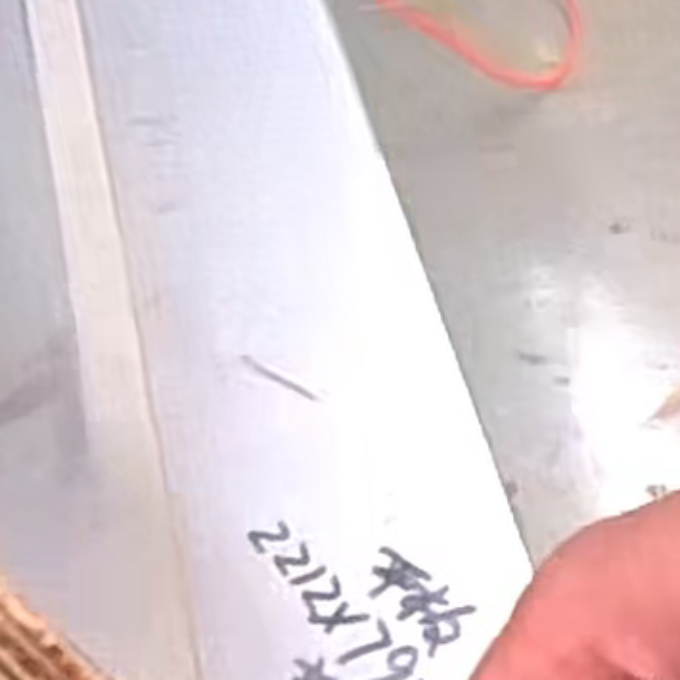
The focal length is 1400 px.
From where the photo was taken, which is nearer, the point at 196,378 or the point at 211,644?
the point at 211,644

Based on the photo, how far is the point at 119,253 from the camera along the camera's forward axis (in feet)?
1.675

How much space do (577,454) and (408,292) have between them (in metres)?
1.020

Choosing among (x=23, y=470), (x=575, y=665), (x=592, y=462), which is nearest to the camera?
(x=575, y=665)

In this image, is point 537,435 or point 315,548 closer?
point 315,548

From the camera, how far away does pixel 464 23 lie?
172.9 cm

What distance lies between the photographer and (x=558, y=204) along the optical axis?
1.618 m

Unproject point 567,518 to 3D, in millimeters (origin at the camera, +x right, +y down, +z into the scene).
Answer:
(228, 178, 1397)

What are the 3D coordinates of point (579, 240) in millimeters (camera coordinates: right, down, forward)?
(275, -114, 1595)

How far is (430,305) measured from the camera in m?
0.471

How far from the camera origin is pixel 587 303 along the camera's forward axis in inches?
60.49

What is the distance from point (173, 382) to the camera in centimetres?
47.3

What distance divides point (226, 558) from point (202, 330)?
0.299 feet

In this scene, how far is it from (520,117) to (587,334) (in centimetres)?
30.6

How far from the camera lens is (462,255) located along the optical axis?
156.9cm

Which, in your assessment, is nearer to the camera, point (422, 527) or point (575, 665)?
point (575, 665)

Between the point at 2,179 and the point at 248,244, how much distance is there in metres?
0.102

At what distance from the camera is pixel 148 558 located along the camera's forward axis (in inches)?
16.92

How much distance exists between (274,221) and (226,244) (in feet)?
0.063

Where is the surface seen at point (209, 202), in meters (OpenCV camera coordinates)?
(-0.048, -0.051, 0.522)

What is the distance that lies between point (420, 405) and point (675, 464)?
1052 millimetres

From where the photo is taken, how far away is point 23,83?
0.563m

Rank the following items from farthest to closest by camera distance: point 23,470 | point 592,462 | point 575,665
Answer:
1. point 592,462
2. point 23,470
3. point 575,665
